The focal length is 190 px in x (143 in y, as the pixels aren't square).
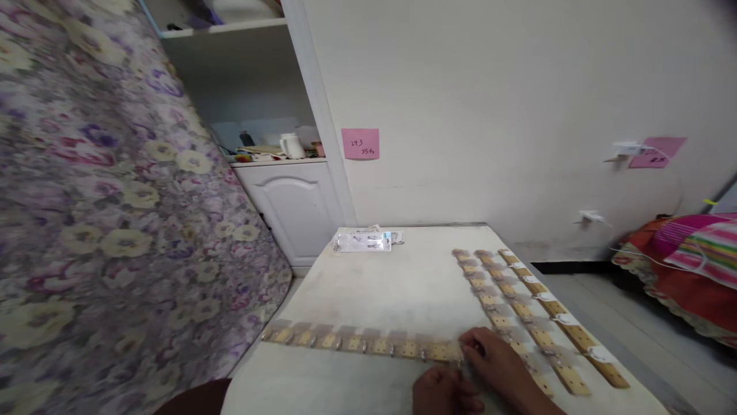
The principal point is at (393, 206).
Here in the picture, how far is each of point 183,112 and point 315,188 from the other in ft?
1.632

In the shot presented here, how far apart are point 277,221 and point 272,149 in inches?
17.81

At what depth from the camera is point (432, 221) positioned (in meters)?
0.889

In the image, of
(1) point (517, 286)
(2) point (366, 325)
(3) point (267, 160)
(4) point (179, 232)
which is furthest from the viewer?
(3) point (267, 160)

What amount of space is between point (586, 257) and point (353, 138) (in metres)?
1.474

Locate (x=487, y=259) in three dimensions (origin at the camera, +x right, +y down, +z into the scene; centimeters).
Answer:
(30.7, 23.0, 60.8)

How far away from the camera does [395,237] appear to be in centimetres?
77.2

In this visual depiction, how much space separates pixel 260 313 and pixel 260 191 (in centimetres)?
76.4

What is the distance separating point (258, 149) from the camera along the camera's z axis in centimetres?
78.7

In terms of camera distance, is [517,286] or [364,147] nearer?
[517,286]

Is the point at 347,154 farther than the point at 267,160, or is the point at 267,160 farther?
the point at 267,160

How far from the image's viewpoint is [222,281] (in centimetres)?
78.1

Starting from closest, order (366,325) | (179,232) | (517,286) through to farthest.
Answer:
1. (366,325)
2. (517,286)
3. (179,232)

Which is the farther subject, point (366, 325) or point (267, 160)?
point (267, 160)

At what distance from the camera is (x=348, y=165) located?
29.44 inches

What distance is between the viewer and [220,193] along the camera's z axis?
73.4 cm

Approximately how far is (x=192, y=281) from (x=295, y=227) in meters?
0.421

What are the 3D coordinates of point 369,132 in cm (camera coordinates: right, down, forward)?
(-8.7, -35.3, 68.3)

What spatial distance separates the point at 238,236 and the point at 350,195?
55.0 centimetres

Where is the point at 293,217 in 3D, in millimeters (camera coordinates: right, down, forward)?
(-490, 78, 923)

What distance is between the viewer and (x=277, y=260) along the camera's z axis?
3.287 feet

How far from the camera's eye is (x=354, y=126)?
0.674 meters

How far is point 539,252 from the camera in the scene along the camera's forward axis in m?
1.026
